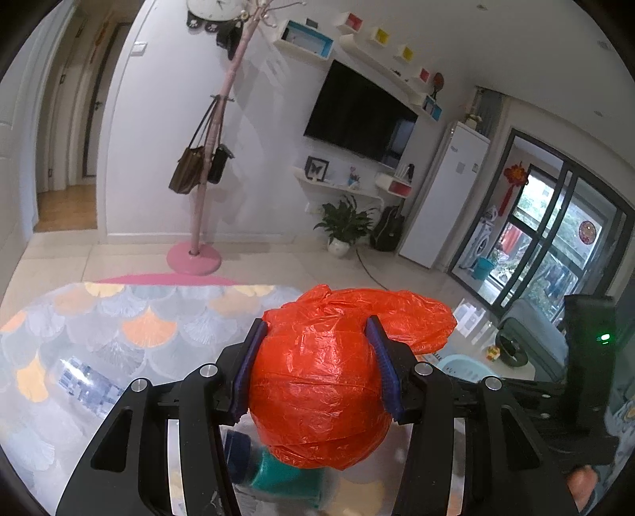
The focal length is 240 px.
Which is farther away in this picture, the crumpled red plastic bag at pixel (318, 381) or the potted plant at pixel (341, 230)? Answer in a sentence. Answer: In this photo, of the crumpled red plastic bag at pixel (318, 381) and the potted plant at pixel (341, 230), the more distant one is the potted plant.
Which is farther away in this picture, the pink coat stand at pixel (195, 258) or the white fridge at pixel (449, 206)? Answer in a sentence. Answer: In this photo, of the pink coat stand at pixel (195, 258) and the white fridge at pixel (449, 206), the more distant one is the white fridge.
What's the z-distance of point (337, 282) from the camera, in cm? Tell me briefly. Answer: The depth of point (337, 282) is 180.0 centimetres.
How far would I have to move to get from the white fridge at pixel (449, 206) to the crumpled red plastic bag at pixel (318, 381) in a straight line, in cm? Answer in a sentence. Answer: The estimated distance from the crumpled red plastic bag at pixel (318, 381) to the white fridge at pixel (449, 206) is 273.6 centimetres.
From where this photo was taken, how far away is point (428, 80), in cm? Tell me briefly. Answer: In camera coordinates, point (428, 80) has a depth of 170.1 centimetres.
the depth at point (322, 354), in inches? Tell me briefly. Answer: Along the camera's viewing axis, point (322, 354) is 3.5 inches out.
